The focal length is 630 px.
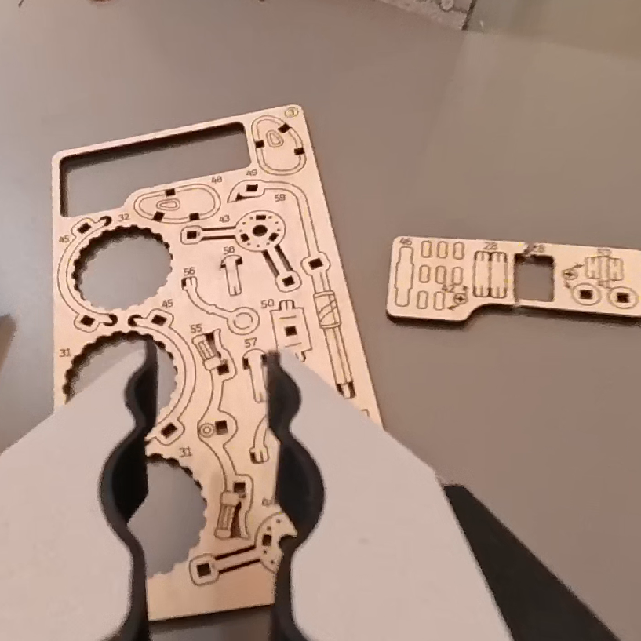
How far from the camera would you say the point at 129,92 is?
24.7cm

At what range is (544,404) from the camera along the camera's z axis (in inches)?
6.96

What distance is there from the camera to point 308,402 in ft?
0.37

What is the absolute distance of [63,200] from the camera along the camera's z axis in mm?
218

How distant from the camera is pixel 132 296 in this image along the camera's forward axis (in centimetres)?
19.6

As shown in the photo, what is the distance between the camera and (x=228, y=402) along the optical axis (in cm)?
17.4
